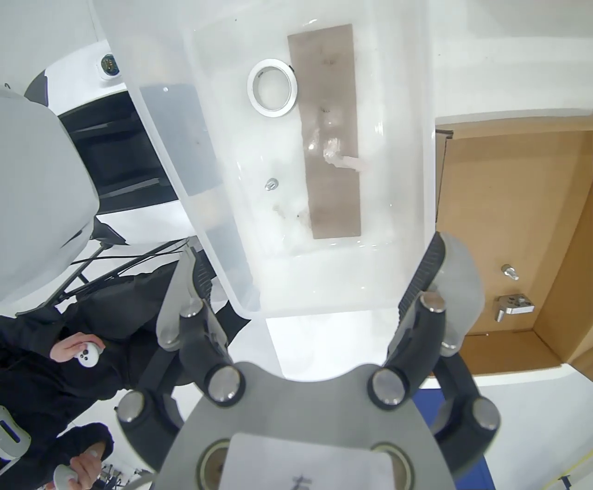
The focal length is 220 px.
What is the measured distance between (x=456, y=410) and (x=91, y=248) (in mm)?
1632

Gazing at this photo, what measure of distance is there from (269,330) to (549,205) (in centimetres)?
42.1

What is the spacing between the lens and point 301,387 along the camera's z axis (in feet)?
0.19

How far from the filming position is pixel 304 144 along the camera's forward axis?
245 millimetres

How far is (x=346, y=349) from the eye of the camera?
0.39 m

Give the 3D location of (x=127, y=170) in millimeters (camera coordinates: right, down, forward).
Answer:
(-547, -192, 631)

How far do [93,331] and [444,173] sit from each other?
1.07 m

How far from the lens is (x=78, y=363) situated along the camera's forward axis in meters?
0.62

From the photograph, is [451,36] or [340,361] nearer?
[451,36]

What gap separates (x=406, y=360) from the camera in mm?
66

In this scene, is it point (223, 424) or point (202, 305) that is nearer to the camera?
point (223, 424)

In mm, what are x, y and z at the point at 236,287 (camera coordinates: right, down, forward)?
(-76, 58, 237)

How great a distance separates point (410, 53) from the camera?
19.7 cm

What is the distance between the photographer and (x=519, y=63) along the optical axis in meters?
0.19

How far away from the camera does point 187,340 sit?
72 mm

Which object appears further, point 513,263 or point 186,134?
point 513,263

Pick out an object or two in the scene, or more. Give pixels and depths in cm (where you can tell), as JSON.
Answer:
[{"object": "flat grey-brown plate", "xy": [331, 139], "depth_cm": 24.0}, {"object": "white ring", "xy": [272, 87]}, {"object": "metal bracket", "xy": [514, 306], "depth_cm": 29.2}, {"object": "small bolt", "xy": [270, 184], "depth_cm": 26.4}, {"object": "clear plastic bin", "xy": [218, 241]}]

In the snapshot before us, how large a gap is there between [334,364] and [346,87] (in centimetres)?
44.4
